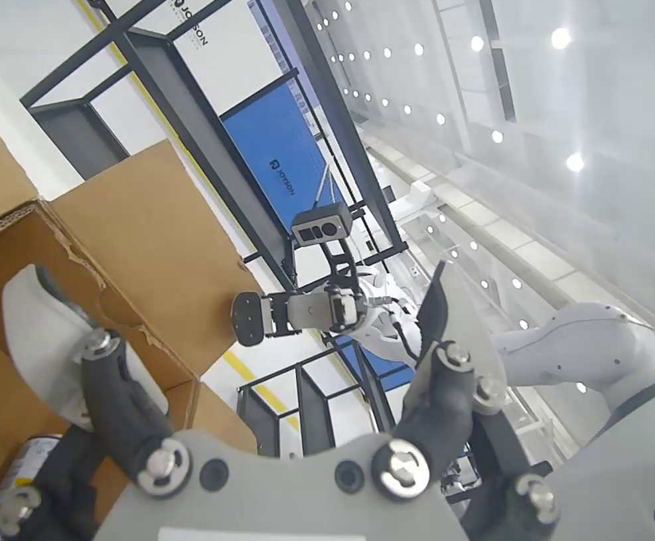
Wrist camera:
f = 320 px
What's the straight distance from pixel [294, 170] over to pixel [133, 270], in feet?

9.4 ft

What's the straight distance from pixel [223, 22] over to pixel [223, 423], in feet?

9.6 ft

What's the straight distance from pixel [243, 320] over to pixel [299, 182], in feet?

9.5 ft

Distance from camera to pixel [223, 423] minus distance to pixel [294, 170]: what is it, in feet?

-8.7 ft

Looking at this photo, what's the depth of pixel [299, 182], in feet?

10.1 ft

